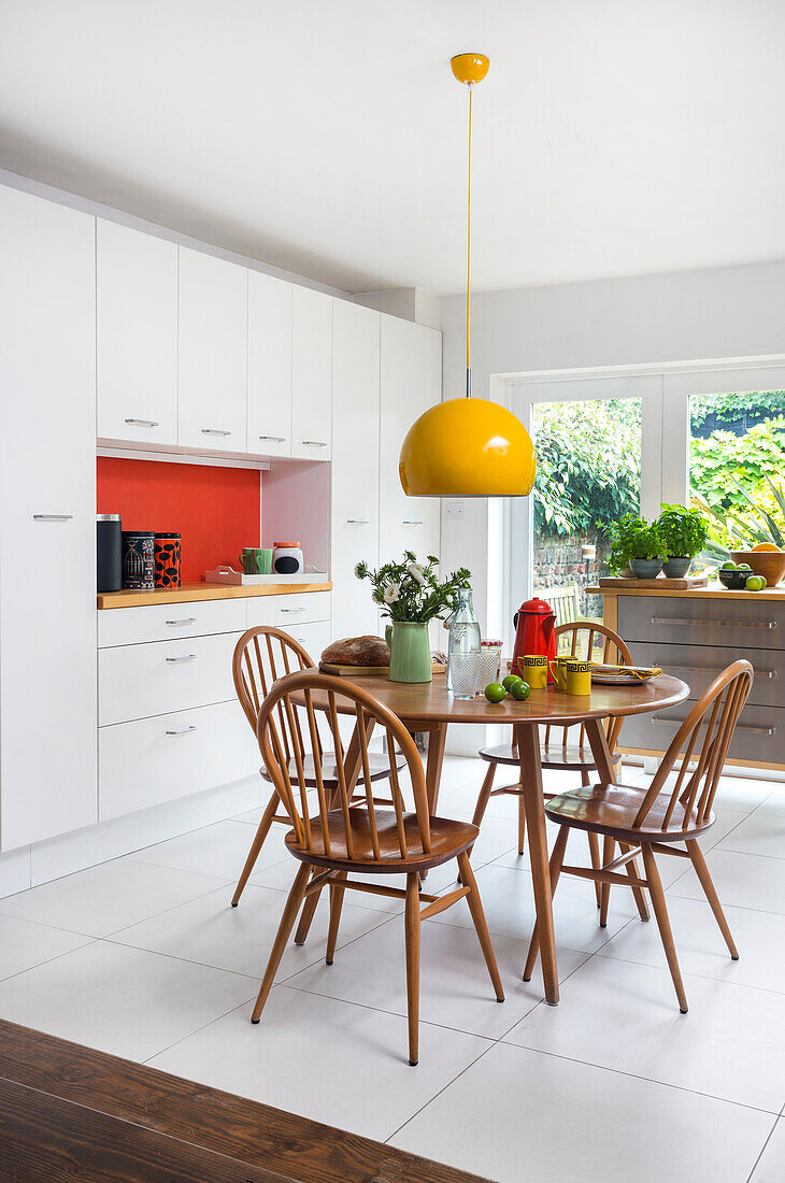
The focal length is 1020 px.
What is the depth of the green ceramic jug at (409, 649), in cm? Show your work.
Edges: (409, 622), (409, 683)
True size ≈ 17.6 cm
Apparent size = 683 - 622 = 61 px
Distance from the camera = focal length × true size / apparent size = 1020 × 17.6 / 61 = 294.3 cm
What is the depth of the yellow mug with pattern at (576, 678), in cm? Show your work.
Edges: (578, 660), (578, 695)
True size ≈ 9.6 cm
Apparent size = 695 - 660 = 35 px
Distance from the camera = focal length × true size / apparent size = 1020 × 9.6 / 35 = 279.8 cm
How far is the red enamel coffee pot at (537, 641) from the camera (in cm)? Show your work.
Edges: (522, 603), (522, 673)
True size ≈ 21.0 cm
Apparent size = 673 - 603 = 70 px
Distance from the camera = focal length × true size / apparent size = 1020 × 21.0 / 70 = 306.0 cm
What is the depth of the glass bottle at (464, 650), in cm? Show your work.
Edges: (466, 588), (463, 698)
True size ≈ 30.4 cm
Apparent size = √((466 - 463)² + (698 - 588)²) = 110 px
Distance from the camera = focal length × true size / apparent size = 1020 × 30.4 / 110 = 281.9 cm
